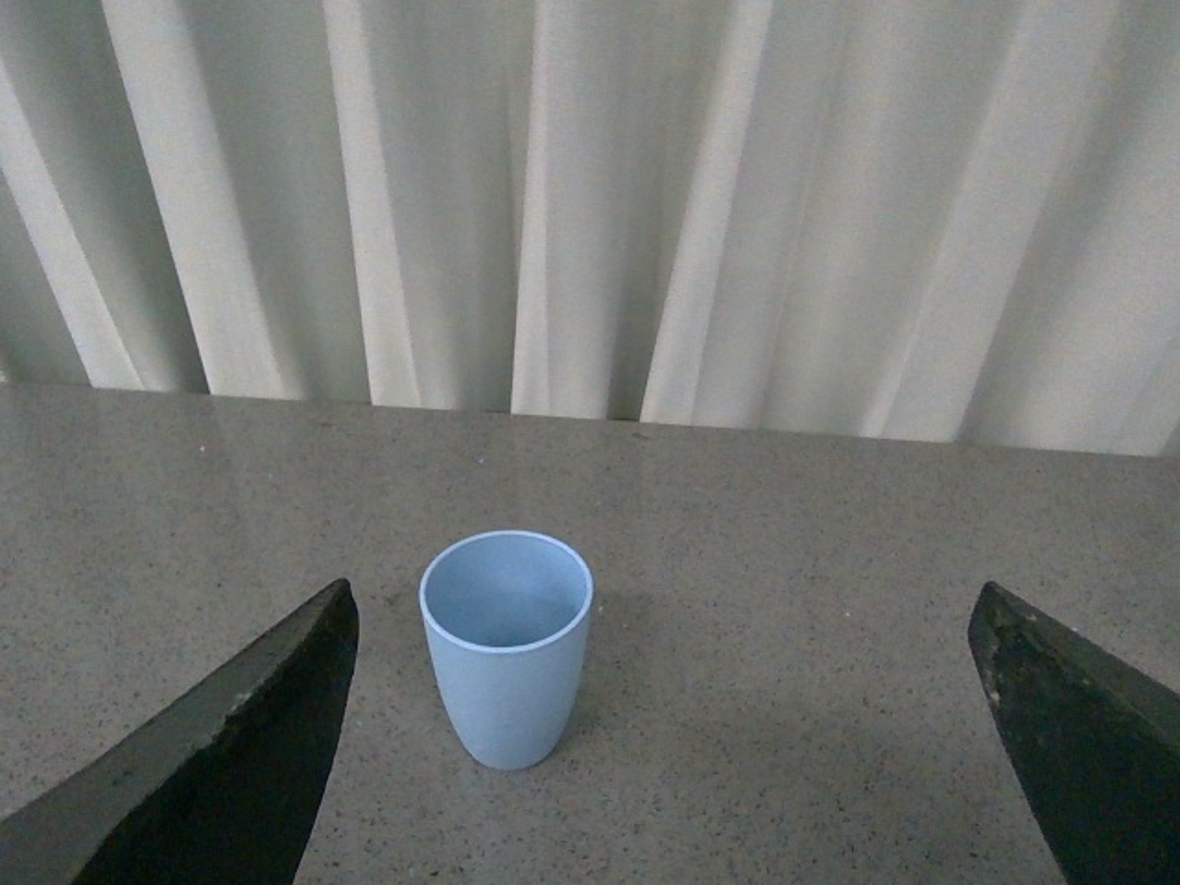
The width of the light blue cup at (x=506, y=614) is 7 cm.
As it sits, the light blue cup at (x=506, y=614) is 11 cm tall.
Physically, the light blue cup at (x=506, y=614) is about 12 cm in length.
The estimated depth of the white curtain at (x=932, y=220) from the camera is 57 cm.
